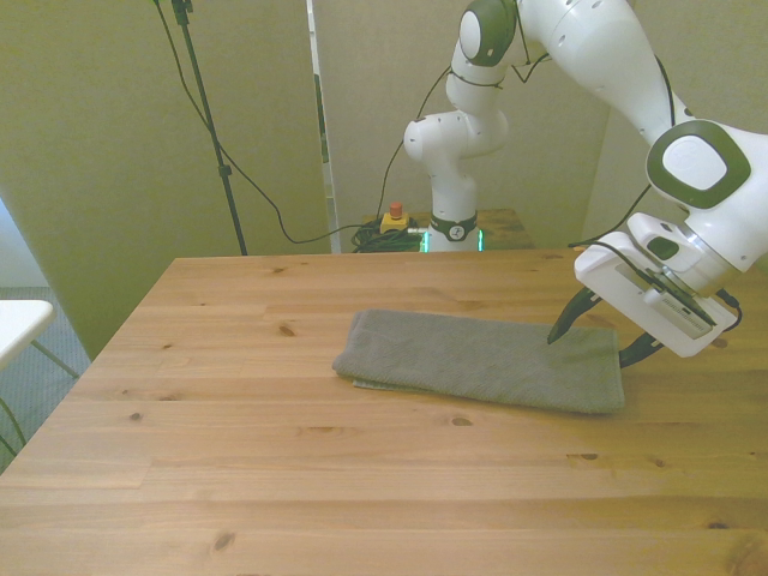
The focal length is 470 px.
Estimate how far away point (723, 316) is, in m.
0.576
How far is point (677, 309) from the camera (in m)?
0.587
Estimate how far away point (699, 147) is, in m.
0.525
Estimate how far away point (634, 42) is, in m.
0.616
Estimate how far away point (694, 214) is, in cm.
54.8
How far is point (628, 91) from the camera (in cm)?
66.4
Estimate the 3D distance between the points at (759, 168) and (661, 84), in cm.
22.0
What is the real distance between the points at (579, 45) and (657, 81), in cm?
12.4
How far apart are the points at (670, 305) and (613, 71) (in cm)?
32.2
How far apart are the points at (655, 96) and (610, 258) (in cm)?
27.3
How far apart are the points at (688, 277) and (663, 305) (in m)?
0.057
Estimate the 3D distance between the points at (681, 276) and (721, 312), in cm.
8.9
